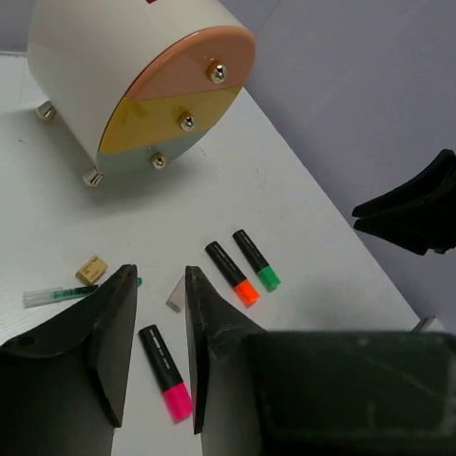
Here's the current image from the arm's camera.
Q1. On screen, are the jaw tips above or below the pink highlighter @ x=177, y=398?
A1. Above.

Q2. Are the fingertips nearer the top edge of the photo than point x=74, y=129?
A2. No.

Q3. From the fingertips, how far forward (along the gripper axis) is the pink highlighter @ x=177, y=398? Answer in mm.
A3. 34 millimeters.

